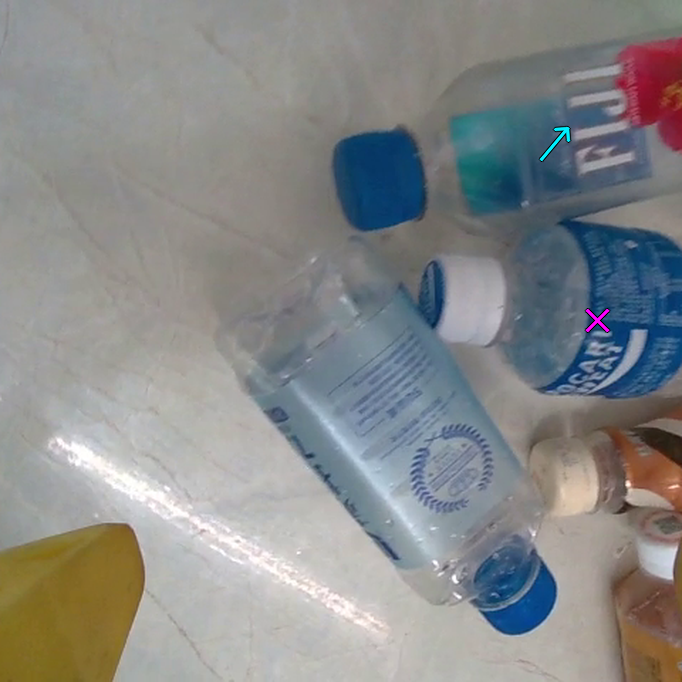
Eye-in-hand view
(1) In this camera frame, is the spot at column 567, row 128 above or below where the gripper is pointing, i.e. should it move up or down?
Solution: up
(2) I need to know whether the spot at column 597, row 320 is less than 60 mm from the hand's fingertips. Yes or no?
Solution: No.
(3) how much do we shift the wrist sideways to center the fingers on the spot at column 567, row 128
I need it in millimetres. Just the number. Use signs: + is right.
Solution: +51
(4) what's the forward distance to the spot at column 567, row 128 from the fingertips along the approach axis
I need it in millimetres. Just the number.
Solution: 117
